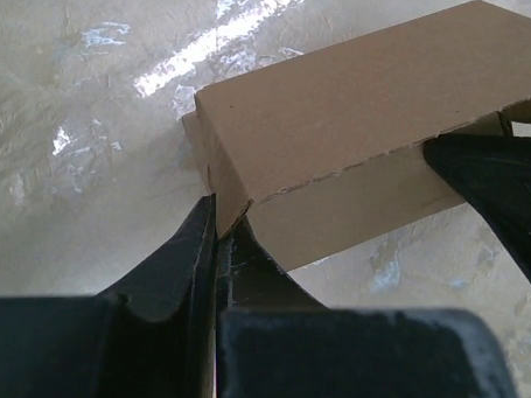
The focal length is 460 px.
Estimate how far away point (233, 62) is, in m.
0.249
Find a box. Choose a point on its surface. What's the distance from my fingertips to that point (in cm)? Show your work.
Where the fingertips would meet: at (221, 208), depth ~ 14.8 cm
Box: at (307, 141), depth ~ 11.5 cm
Forward = object depth - fingertip depth = 11.5 - 14.8 = -3.3 cm
Right of the fingertips ~ 2.4 cm
Down from the fingertips ~ -2.2 cm
Total distance = sqrt(forward**2 + right**2 + down**2) = sqrt((-3.3)**2 + 2.4**2 + (-2.2)**2) = 4.6 cm
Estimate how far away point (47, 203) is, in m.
0.234
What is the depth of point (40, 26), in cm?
23.0
